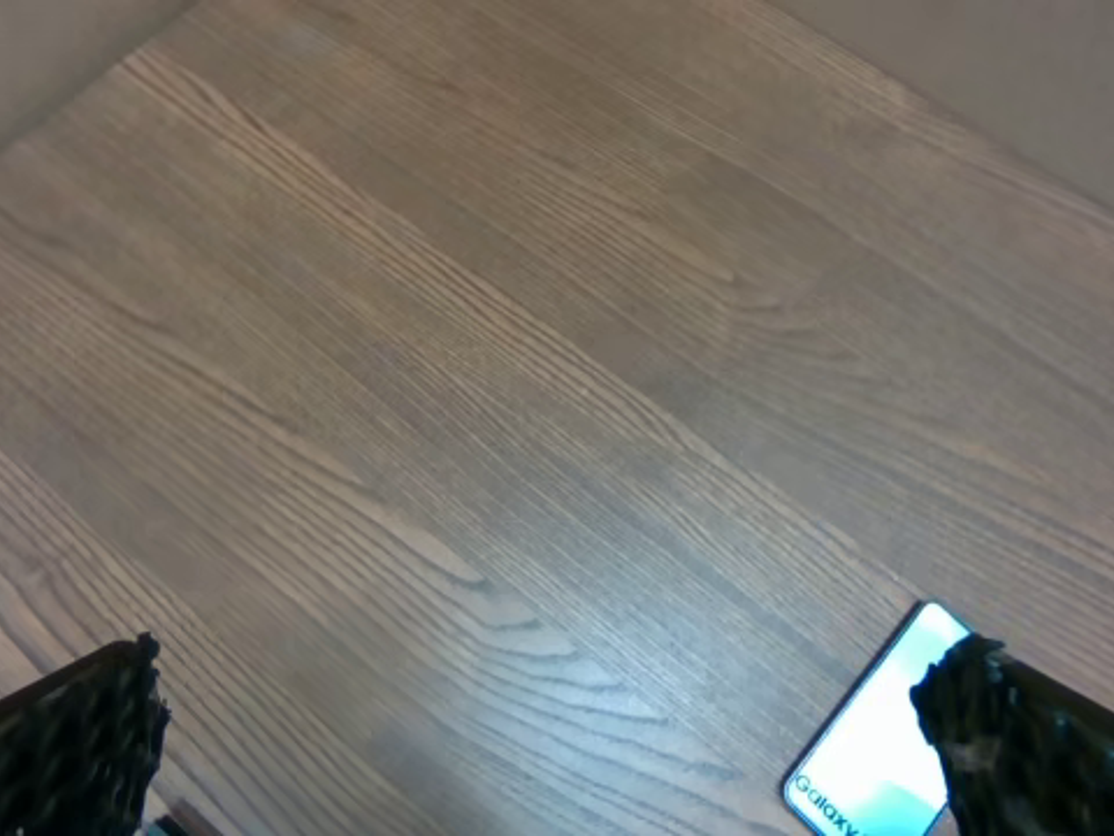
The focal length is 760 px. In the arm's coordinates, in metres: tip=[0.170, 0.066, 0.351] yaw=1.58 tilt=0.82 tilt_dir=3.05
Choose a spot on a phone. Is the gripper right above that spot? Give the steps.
Phone: pixel (862, 788)
Where the gripper would land: (446, 694)
Error right in the picture: about 0.242 m
Error up in the picture: about -0.049 m
Picture right, in the arm's axes = (cos(yaw), sin(yaw)) = (cos(1.58), sin(1.58)) = (-0.009, 1.000)
Picture up, in the arm's axes = (-sin(yaw), cos(yaw)) = (-1.000, -0.009)
Move = error right * picture right + error up * picture up = 0.242 * (-0.009, 1.000) + (-0.049) * (-1.000, -0.009) = (0.047, 0.242) m
New position = tip + move = (0.170, 0.066) + (0.047, 0.242) = (0.217, 0.308) m
Distance to move = sqrt(0.047^2 + 0.242^2) = 0.247 m
Lined up (within 0.02 m)? 0.247 >= 0.02, so no
